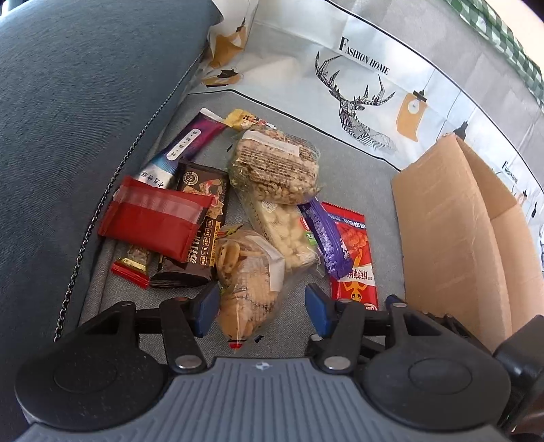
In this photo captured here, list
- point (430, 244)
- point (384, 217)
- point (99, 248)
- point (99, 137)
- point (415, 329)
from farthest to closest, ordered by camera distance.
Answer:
point (384, 217)
point (430, 244)
point (99, 248)
point (99, 137)
point (415, 329)

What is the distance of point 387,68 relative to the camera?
393mm

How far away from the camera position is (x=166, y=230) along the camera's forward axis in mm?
178

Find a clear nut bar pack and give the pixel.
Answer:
[285, 224]

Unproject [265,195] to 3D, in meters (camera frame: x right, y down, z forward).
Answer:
(0.001, -0.028, 0.214)

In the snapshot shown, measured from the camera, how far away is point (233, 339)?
5.63 inches

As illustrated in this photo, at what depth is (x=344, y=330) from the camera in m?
0.08

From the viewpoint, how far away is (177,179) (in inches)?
8.57

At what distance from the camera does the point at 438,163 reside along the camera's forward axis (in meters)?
0.26

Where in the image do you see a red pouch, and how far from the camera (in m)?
[153, 217], 0.179 m

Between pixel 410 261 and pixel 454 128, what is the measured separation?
44.3 cm

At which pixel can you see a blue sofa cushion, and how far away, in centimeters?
(68,101), 8.8 centimeters

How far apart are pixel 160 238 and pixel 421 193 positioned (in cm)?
30.7

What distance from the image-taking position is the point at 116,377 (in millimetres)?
48

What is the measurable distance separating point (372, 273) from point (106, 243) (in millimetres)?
258

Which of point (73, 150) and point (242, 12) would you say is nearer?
point (73, 150)

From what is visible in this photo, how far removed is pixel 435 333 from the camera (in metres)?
0.07

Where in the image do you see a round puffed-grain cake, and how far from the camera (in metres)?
(275, 168), 0.210 metres

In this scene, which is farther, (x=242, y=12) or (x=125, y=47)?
(x=242, y=12)

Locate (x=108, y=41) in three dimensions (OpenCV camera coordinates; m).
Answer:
(-0.100, -0.121, 0.106)

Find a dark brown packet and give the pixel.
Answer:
(201,224)

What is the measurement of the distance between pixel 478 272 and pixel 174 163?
310 millimetres
